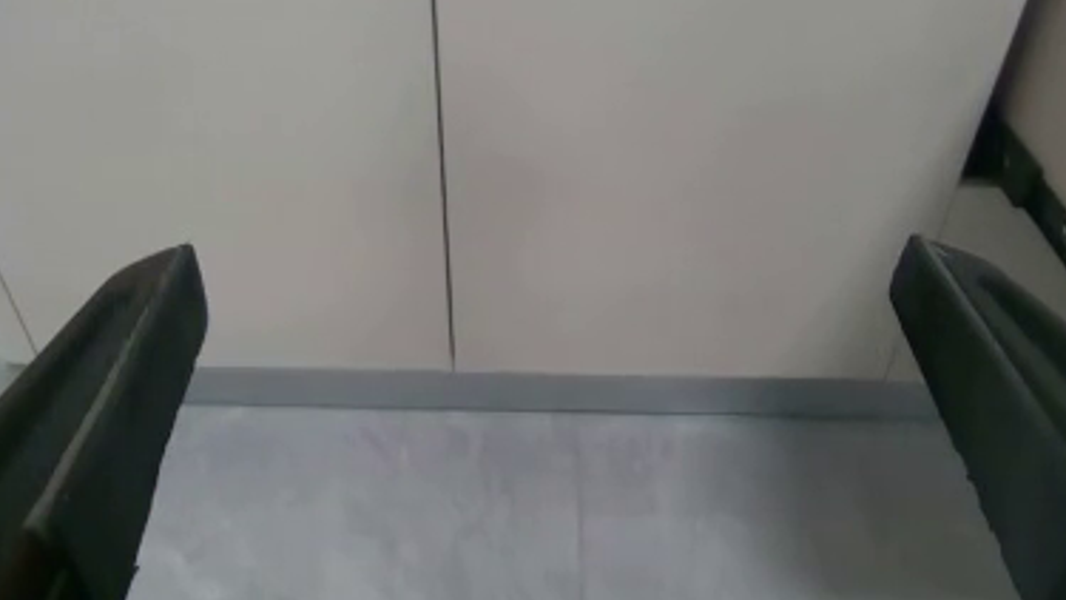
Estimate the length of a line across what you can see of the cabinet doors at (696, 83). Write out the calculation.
Actual size ≈ 36.8 cm
Edge pixels: (442, 83), (990, 83)
Size in pixels = 990 − 442 = 548 px
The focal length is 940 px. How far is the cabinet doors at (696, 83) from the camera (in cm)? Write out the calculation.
Depth = focal length × actual size ÷ size in pixels = 940 × 36.8 ÷ 548 = 63.1 cm
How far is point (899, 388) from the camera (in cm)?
88.5
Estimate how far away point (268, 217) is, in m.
0.724
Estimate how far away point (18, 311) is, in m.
0.800
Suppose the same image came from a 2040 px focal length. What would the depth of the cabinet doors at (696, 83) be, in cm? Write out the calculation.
Depth = focal length × actual size ÷ size in pixels = 2040 × 36.8 ÷ 548 = 137.0 cm
